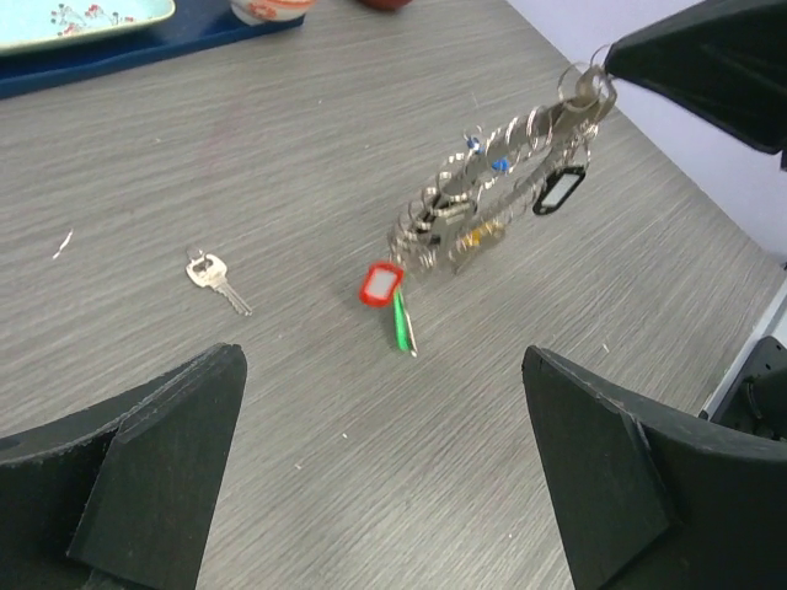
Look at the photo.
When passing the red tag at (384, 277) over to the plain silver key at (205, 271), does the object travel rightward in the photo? no
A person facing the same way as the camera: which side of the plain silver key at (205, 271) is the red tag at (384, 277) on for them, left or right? right
